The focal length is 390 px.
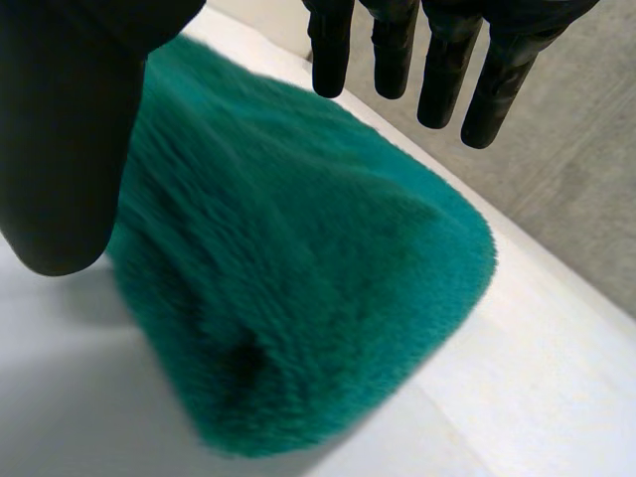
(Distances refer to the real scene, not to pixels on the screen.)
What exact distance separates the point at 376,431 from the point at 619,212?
59.0 cm

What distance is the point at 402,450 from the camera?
0.13 meters

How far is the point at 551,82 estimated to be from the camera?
1.959 feet

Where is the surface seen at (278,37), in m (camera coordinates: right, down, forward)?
(-0.074, -0.410, 0.807)

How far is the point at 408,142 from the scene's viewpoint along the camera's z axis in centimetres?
72.3

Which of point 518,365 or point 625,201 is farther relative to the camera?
point 625,201

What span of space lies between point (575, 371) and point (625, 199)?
407 millimetres

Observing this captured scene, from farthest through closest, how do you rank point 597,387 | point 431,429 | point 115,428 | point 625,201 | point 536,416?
point 625,201 → point 597,387 → point 536,416 → point 431,429 → point 115,428

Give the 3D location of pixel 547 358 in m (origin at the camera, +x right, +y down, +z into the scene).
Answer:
(0.151, 0.080, 0.253)

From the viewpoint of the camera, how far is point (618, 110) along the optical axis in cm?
54.5

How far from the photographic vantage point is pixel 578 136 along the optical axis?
0.58 meters

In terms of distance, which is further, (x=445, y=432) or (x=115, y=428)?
(x=445, y=432)

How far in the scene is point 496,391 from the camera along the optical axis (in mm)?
190

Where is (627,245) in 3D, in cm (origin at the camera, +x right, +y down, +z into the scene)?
(43.8, 1.5, 54.2)

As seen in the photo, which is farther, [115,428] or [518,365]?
[518,365]

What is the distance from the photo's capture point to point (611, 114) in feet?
1.81

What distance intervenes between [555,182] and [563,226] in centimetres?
6.8

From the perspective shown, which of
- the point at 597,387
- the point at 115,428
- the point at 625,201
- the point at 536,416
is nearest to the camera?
the point at 115,428

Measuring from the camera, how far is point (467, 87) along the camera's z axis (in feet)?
2.22

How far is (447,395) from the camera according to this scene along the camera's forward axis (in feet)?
0.55

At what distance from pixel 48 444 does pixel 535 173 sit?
681 millimetres

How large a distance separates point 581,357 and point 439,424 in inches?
8.18

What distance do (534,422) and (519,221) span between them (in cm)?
51.0
